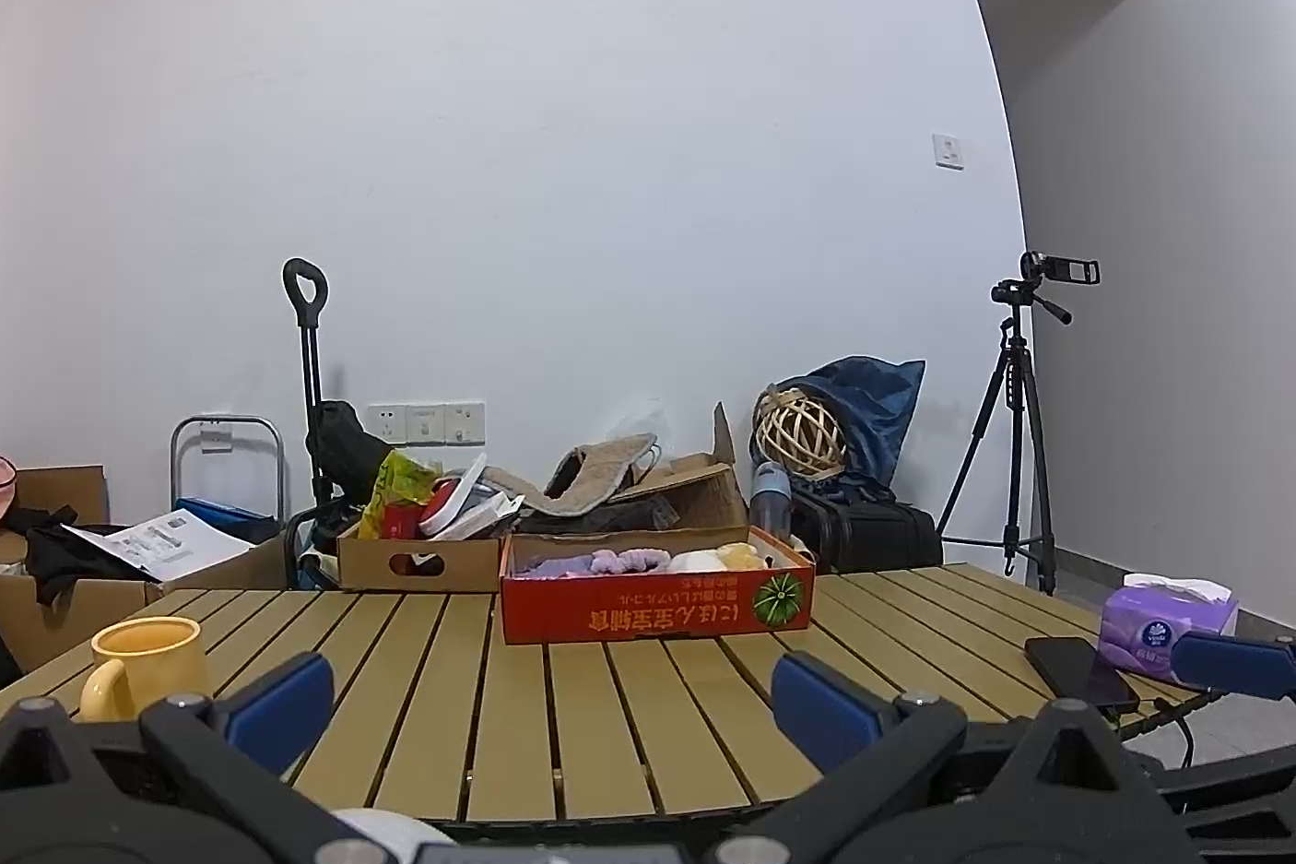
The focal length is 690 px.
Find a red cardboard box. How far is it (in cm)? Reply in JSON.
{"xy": [766, 599], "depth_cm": 69.5}
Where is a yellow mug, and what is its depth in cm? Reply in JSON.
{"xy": [151, 657], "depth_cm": 43.7}
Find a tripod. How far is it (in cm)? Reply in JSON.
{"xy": [1017, 374], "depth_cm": 116.8}
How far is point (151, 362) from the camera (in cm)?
145.2
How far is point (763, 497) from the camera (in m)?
1.094
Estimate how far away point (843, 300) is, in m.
1.449
